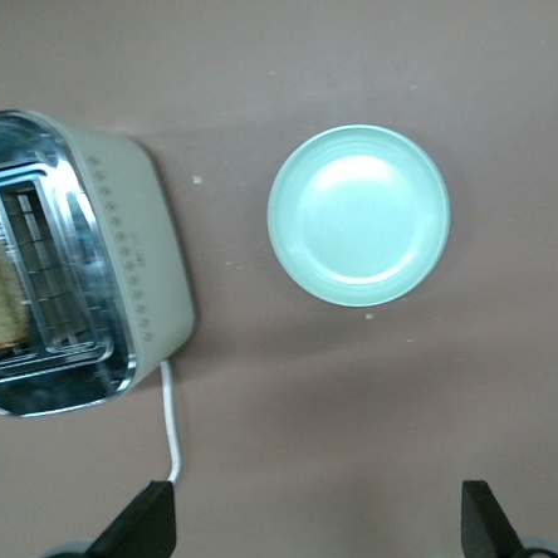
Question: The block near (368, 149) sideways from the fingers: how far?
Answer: The camera can't see the block from here.

